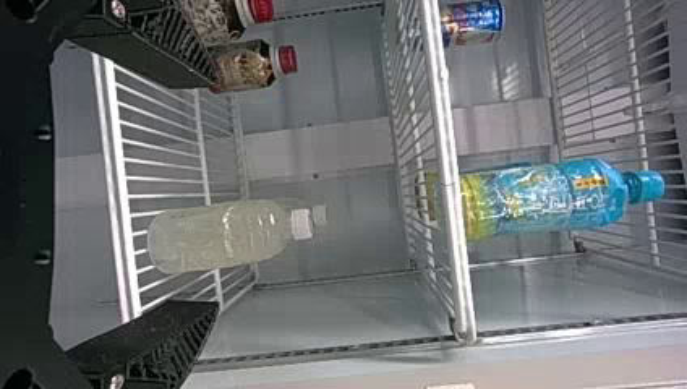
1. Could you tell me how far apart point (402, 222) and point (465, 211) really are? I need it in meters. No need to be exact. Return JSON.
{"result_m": 0.32}
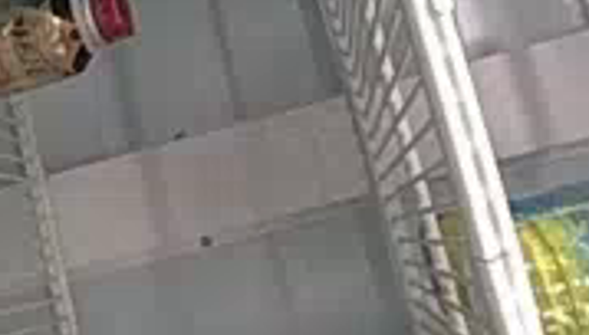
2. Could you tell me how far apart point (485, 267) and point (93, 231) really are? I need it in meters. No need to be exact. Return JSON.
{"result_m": 0.42}
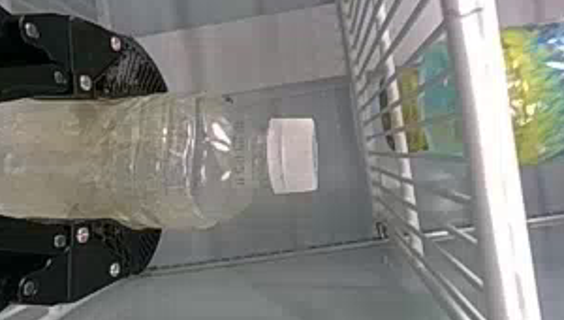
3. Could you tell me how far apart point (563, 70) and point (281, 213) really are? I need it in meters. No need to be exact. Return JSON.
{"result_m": 0.37}
